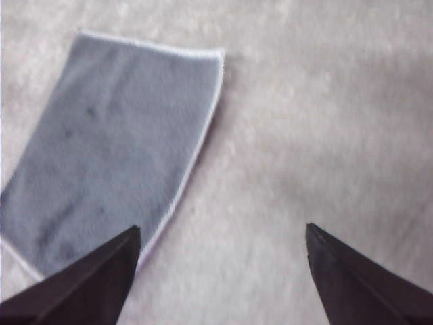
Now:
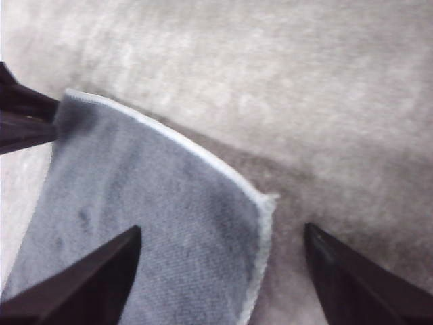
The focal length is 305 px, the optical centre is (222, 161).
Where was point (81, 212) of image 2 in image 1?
[89, 109]
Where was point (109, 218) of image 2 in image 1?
[114, 106]
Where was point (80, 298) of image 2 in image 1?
on the gripper
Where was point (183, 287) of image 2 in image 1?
[171, 126]
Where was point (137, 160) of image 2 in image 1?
[134, 68]
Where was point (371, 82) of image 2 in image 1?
[268, 10]
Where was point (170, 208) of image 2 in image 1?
[160, 89]
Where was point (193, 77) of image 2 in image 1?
[174, 17]
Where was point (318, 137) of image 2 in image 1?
[245, 37]
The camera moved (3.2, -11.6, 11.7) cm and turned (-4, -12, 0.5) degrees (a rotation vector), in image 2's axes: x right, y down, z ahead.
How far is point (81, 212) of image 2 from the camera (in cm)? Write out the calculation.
Same point in image 1: (89, 109)
Lens distortion: small
Without the rotation = (89, 109) rotated by (4, 12, -0.5) degrees = (158, 92)
Shift in y = 92 - 212 = -120 px
Pixels from centre = 92 - 161 = -69 px
Depth = (focal length · move down - pixels from centre · move ahead) / shift = (305 · (-11.6) - (-69) · 11.7) / (-120) = (-3538 - (-807.3)) / (-120) = -2730.7 / (-120) = 22.8 cm
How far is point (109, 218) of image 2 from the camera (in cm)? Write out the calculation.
Same point in image 1: (114, 106)
Lens distortion: small
Without the rotation = (114, 106) rotated by (4, 12, -0.5) degrees = (180, 88)
Shift in y = 88 - 218 = -130 px
Pixels from centre = 88 - 161 = -73 px
Depth = (focal length · move down - pixels from centre · move ahead) / shift = (305 · (-11.6) - (-73) · 11.7) / (-130) = (-3538 - (-854.1)) / (-130) = -2683.9 / (-130) = 20.6 cm
